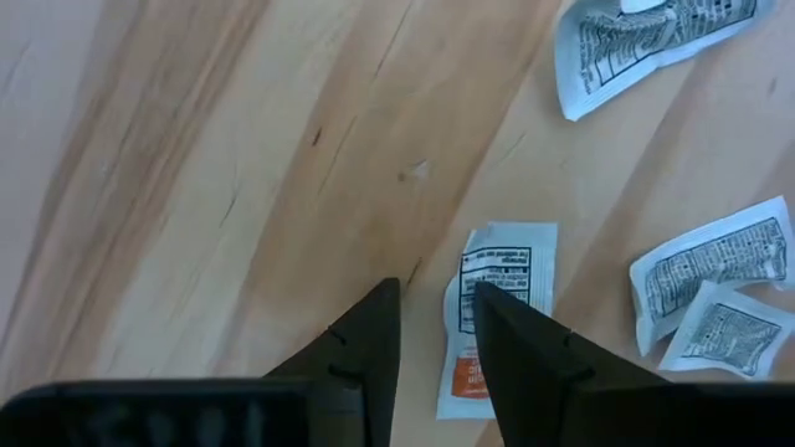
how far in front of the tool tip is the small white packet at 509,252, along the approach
0.4 inches
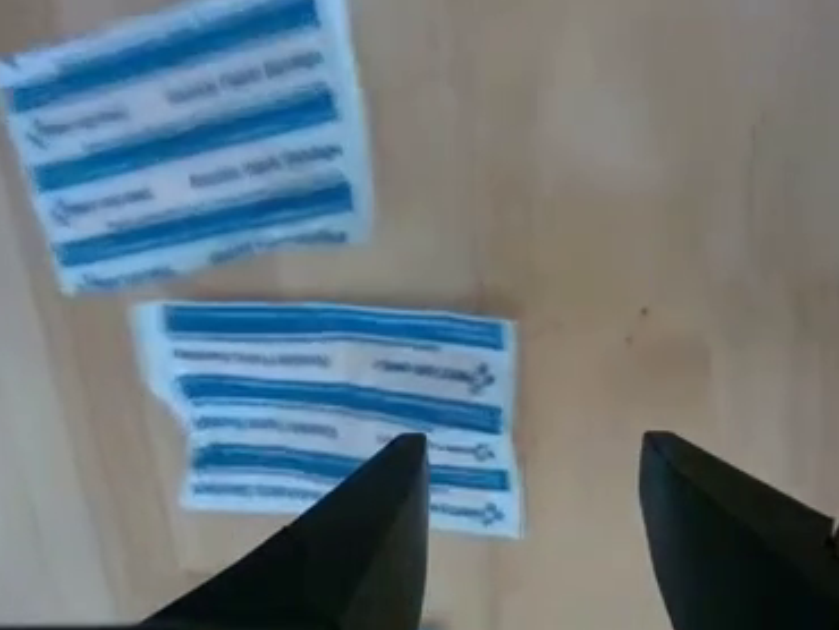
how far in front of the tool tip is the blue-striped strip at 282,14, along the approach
2.4 inches
